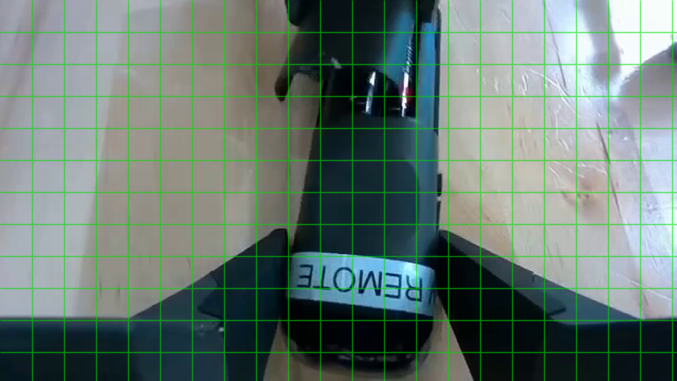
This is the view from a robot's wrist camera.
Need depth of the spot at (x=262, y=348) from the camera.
8.0 centimetres
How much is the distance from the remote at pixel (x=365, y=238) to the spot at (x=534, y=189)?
6.6 centimetres
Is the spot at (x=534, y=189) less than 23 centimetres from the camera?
yes
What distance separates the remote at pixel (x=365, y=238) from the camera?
8.5 centimetres
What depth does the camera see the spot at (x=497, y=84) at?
12.9 centimetres
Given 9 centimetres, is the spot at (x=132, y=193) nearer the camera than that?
no
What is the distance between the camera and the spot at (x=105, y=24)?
14.4 centimetres
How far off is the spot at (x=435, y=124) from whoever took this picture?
10.6 centimetres
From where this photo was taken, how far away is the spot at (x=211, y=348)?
5.3 centimetres
